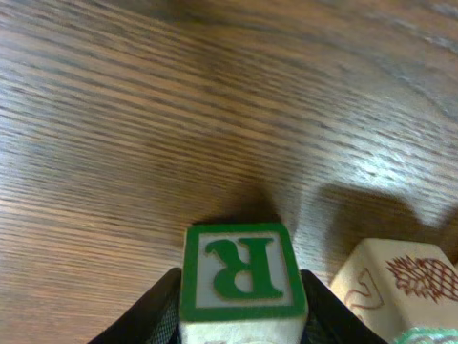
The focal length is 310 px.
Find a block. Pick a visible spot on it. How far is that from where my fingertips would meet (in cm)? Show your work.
Where the fingertips would meet: at (238, 284), depth: about 9.5 cm
Block: at (242, 292), depth: about 7.3 cm
Forward = object depth - fingertip depth = 7.3 - 9.5 = -2.2 cm
Right of the fingertips: about 0.1 cm
Down from the fingertips: about -0.6 cm
Distance = sqrt(forward^2 + right^2 + down^2) = sqrt((-2.2)^2 + 0.1^2 + (-0.6)^2) = 2.3 cm
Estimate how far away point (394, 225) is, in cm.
9.9
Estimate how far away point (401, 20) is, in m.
0.063
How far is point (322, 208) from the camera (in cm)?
9.3
